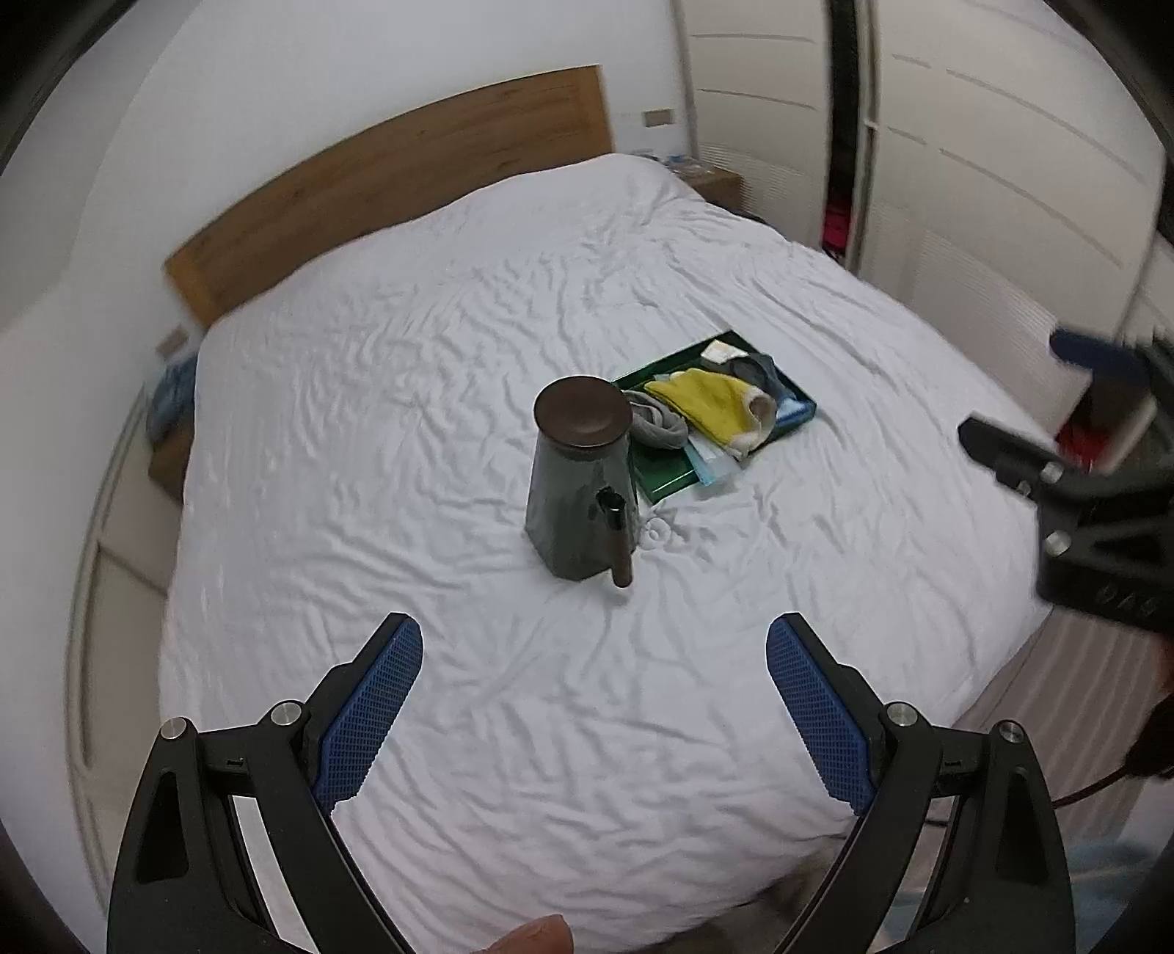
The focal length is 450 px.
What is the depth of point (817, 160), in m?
1.116
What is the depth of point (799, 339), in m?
0.690
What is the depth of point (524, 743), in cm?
42.0
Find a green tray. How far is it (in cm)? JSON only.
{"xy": [662, 472], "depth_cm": 58.9}
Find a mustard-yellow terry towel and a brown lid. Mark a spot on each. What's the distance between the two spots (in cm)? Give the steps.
Mustard-yellow terry towel: pixel (727, 409), depth: about 57.9 cm
Brown lid: pixel (577, 412), depth: about 39.4 cm
Gap across the image: about 20.2 cm
Depth gap = 57.9 - 39.4 = 18.5 cm
Distance = sqrt(gap across the image^2 + depth gap^2) = sqrt(20.2^2 + 18.5^2) = 27.4 cm
